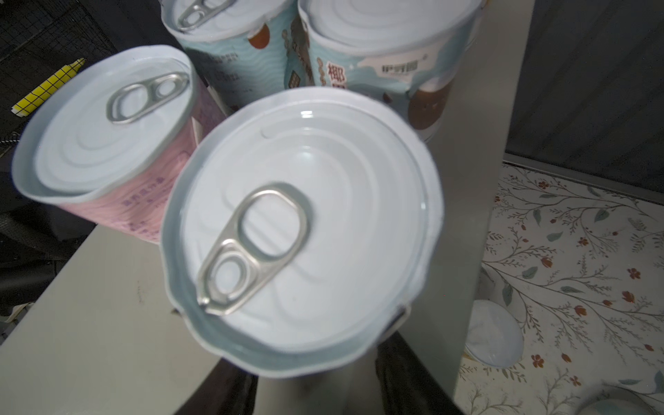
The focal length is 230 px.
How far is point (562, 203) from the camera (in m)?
0.436
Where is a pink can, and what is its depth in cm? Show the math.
Location: (111, 139)
Edges: (76, 214), (166, 46)
Size in the image = √((166 - 76)² + (214 - 46)²) = 191 px
True size ≈ 7.5 cm
Depth = focal length × true size / size in the image = 230 × 7.5 / 191 = 9.0 cm
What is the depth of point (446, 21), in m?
0.082
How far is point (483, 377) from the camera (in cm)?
35.4
